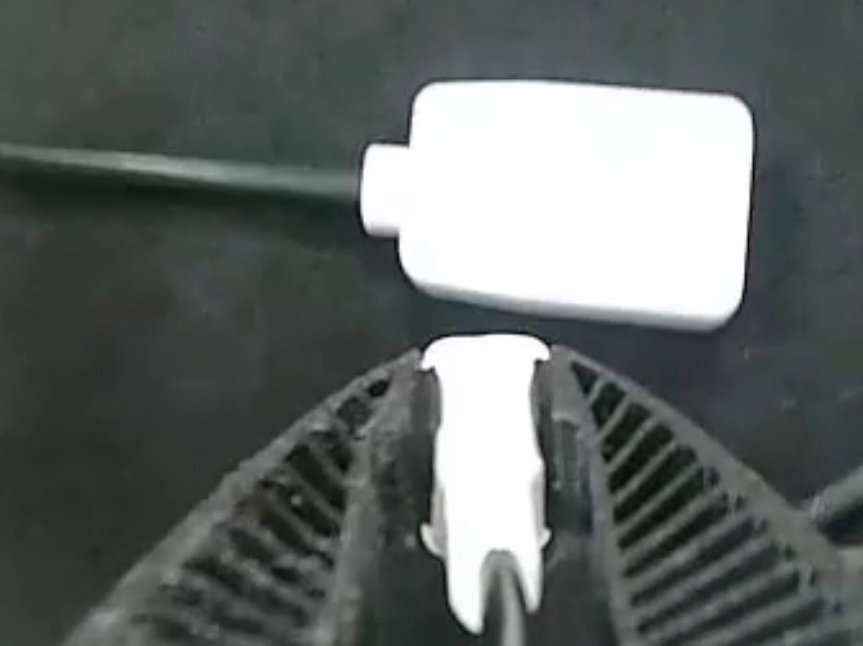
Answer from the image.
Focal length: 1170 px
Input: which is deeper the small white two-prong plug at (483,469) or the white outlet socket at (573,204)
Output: the white outlet socket
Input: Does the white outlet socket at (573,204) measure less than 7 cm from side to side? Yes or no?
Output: yes
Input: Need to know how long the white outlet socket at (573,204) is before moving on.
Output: 57 mm
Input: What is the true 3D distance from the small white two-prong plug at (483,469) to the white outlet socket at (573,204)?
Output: 54 mm
